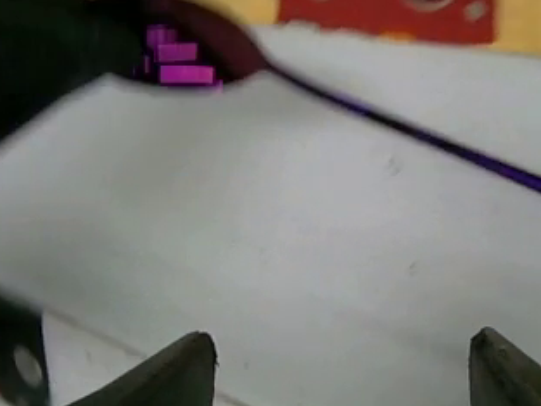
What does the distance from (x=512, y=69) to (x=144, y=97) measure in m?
0.20

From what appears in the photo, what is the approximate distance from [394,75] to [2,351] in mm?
417

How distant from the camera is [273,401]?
0.37 metres

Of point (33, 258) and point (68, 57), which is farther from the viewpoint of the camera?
point (33, 258)

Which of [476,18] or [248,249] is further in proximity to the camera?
[248,249]

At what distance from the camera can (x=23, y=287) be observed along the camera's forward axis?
0.51m

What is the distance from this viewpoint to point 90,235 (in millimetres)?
439

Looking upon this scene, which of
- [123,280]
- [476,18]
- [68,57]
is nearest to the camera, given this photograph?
[68,57]

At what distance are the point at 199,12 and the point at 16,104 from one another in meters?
0.06

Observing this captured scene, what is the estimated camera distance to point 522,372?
4.18 inches

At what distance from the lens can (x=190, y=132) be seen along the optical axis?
1.170ft

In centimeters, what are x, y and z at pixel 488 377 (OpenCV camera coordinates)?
(3.8, 3.0, 11.4)

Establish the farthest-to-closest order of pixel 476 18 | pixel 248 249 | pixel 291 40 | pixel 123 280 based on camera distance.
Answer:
pixel 123 280 > pixel 248 249 > pixel 291 40 > pixel 476 18

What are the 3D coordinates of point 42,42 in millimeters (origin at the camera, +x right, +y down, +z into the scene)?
(-61, -43, 199)

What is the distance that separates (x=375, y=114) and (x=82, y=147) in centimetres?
20.4

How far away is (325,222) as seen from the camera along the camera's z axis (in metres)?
0.32

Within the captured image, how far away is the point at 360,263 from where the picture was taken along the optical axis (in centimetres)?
31.0

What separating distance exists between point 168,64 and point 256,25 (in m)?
0.11

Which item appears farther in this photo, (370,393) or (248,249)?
(248,249)

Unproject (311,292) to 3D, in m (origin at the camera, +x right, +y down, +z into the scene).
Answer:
(0.021, 0.044, 0.334)

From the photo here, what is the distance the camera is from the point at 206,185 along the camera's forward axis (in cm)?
36.0

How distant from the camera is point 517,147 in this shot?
0.810 feet

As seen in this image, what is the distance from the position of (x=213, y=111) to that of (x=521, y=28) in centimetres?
15.9
